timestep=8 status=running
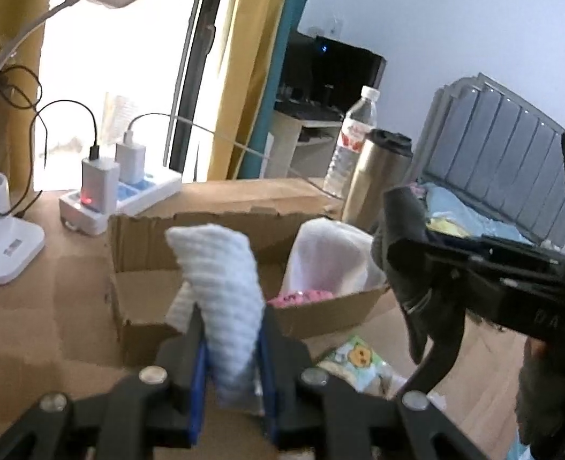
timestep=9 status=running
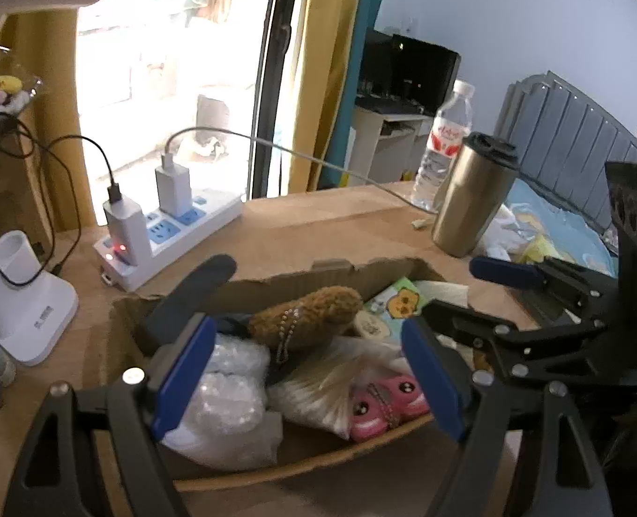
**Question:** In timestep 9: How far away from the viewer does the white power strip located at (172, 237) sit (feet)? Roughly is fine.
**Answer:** About 1ft from the camera.

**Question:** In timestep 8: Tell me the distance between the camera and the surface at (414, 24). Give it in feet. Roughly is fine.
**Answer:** The camera is 6ft from the surface at (414, 24).

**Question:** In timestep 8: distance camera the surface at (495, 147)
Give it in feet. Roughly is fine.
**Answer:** Maybe 6ft.

